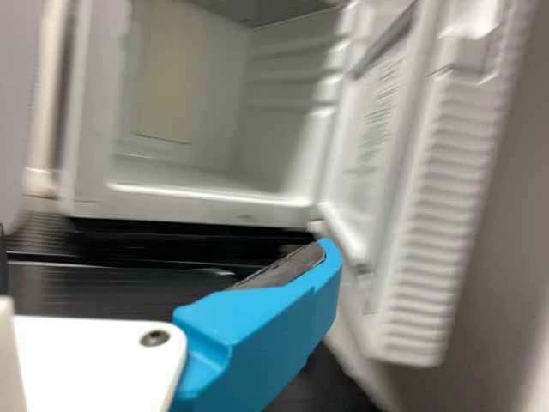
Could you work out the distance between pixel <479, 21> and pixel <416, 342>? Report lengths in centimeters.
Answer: 16.8
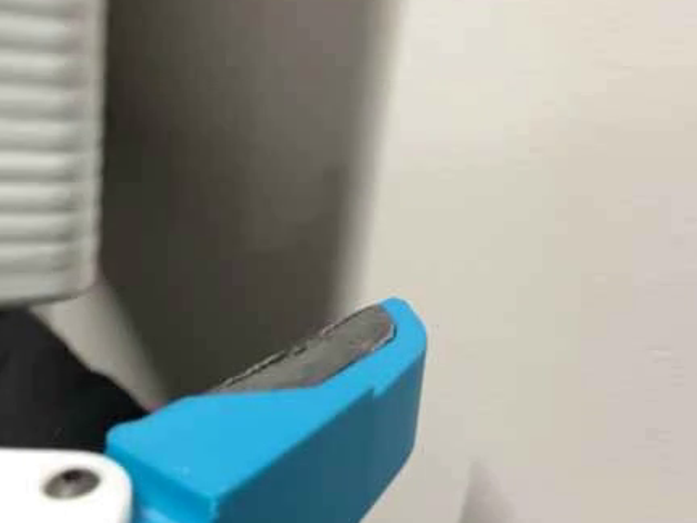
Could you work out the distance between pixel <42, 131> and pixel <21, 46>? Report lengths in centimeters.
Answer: 1.9
